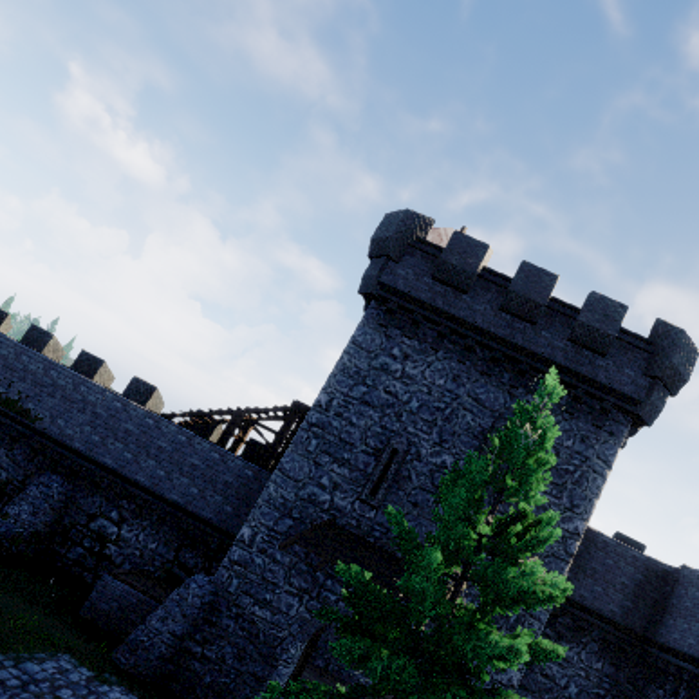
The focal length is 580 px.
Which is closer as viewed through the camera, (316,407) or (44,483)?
(316,407)

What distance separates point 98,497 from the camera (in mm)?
23594

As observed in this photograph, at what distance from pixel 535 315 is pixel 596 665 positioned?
482 inches

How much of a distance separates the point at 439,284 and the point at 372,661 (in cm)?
1379

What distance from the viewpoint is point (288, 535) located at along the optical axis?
722 inches

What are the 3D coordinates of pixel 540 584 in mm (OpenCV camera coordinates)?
(3111, 3821, 8695)

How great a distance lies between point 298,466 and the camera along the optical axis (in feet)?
62.5

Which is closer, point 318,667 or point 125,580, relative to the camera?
point 125,580

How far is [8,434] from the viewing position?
988 inches

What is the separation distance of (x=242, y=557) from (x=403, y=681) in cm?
1098

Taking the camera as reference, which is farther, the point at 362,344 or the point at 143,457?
the point at 143,457

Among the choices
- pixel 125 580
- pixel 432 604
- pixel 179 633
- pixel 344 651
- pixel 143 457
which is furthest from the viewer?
pixel 143 457

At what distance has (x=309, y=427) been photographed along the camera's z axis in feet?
63.9

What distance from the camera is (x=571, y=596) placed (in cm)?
1829

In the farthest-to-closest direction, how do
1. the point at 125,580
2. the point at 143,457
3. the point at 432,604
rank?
the point at 143,457 > the point at 125,580 > the point at 432,604

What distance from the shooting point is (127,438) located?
77.8ft

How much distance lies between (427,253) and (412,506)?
28.6 feet

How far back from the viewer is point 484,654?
8.03 meters

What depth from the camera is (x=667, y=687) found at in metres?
15.4

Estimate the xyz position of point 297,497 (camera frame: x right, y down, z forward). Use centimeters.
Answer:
(-160, 484, 1871)

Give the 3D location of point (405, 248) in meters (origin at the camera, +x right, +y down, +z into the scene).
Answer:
(2.08, -3.45, 20.60)

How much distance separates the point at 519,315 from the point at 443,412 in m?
4.13

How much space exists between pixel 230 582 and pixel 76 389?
1109cm
